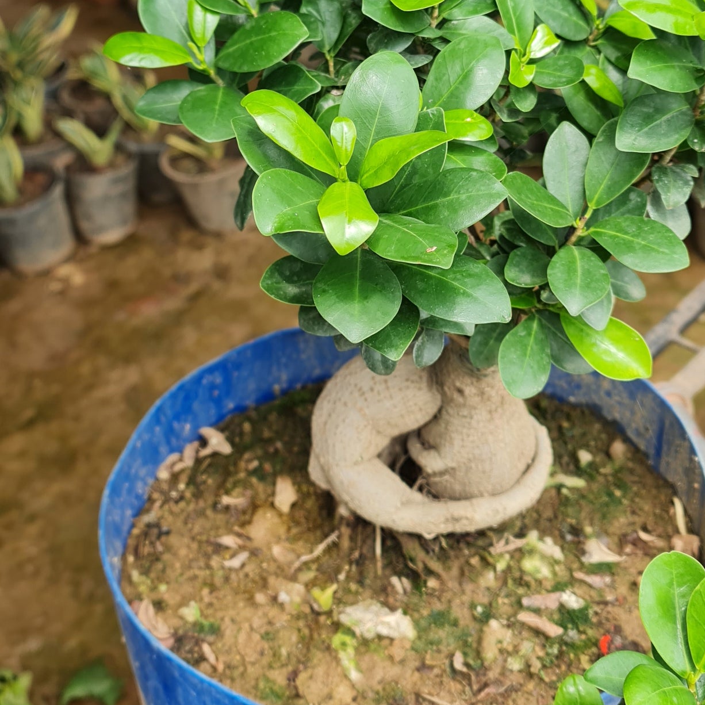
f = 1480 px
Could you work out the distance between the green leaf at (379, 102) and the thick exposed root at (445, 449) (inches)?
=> 11.0 inches.
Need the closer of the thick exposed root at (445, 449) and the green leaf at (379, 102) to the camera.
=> The green leaf.
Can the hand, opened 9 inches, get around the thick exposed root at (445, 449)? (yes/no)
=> Yes.
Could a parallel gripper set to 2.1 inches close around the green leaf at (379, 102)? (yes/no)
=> Yes.
